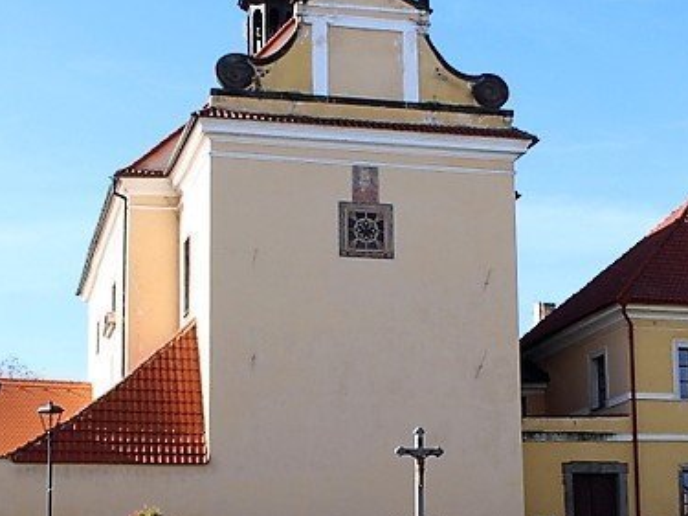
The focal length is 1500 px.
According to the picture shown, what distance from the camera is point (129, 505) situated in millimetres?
31966

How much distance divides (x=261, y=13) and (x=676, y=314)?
1557 centimetres

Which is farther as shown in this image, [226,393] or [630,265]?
[630,265]

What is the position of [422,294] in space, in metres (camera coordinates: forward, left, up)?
(34.18, -1.81, -0.84)

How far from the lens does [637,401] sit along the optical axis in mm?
35607

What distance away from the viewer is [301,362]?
33.3m

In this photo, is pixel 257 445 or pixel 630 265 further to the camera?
pixel 630 265

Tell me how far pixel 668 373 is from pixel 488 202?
6.30 m

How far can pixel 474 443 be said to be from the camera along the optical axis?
33636mm

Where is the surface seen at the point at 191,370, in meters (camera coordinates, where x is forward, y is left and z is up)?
(34.03, 3.42, -2.54)

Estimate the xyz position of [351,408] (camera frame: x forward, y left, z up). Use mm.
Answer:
(33332, -165, -3355)

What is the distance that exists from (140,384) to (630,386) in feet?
38.2

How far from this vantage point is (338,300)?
3382 cm

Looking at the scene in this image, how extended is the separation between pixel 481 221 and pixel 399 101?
332 cm

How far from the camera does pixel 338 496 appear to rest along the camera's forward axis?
108 ft

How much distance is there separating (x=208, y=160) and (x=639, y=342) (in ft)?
36.9

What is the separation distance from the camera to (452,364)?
33924 millimetres

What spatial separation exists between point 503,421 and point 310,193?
6748 millimetres

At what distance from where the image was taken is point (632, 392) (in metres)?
35.7

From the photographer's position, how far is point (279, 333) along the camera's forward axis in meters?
33.3
